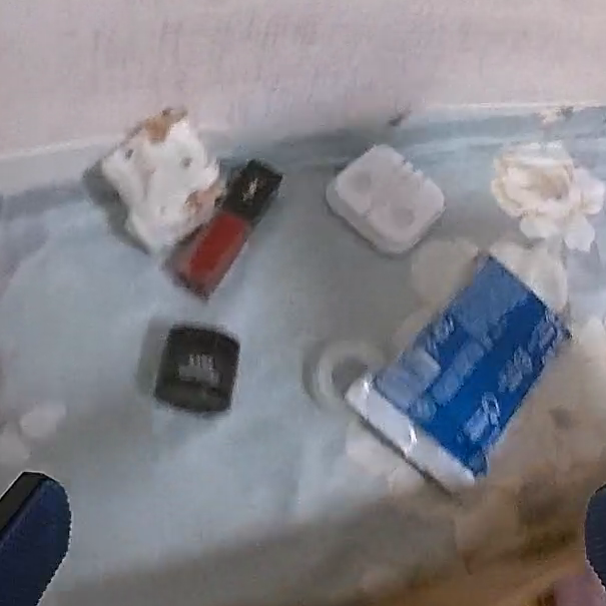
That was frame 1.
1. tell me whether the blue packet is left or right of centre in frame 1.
right
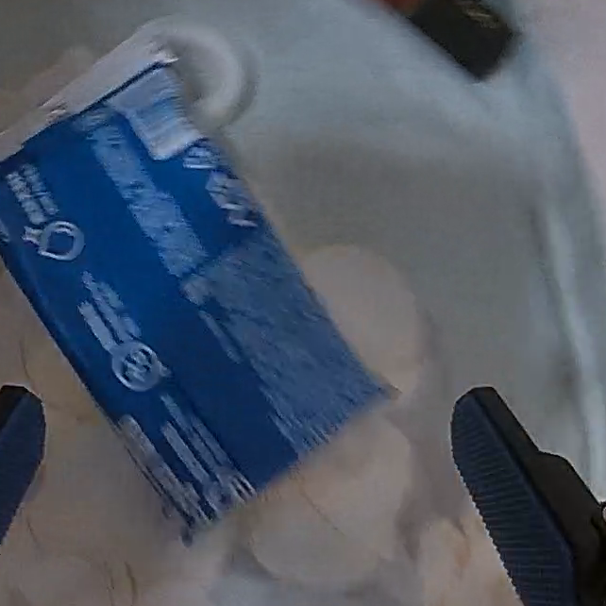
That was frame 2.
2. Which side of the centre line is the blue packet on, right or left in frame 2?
left
